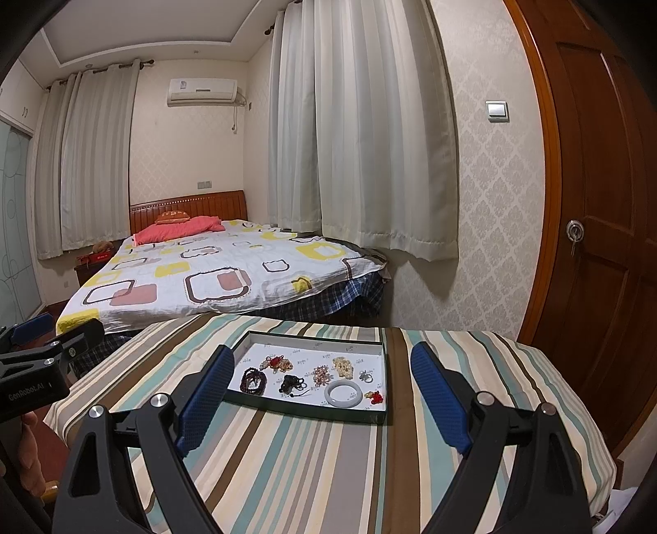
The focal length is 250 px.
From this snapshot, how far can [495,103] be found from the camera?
0.573m

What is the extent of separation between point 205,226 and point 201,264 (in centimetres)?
125.0

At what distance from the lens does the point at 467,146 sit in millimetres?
740

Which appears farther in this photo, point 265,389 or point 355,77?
point 355,77

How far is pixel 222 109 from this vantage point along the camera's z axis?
2333 millimetres

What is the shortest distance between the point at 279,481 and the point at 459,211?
100.9 centimetres

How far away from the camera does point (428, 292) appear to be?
106.7 centimetres

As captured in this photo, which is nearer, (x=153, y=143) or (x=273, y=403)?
(x=273, y=403)

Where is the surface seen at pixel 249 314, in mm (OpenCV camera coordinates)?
(-266, 120, 903)

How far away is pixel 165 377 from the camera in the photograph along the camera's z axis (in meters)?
0.454

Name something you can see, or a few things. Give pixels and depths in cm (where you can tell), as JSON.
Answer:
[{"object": "bed", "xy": [213, 279], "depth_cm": 95.7}, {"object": "tabletop", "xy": [329, 473], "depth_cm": 28.3}, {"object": "white bangle", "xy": [343, 393]}, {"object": "dark-rimmed tray", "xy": [381, 362]}, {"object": "wooden door", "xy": [607, 246]}]

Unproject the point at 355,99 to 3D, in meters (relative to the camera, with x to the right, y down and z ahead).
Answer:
(0.165, -0.871, 0.967)

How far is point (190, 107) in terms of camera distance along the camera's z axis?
2.105m

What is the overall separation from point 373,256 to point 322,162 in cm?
60.8

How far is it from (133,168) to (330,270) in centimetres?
254.1

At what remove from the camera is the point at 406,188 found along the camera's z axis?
960mm

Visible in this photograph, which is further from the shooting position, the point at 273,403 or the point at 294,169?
the point at 294,169

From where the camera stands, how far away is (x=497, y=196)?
2.313 ft
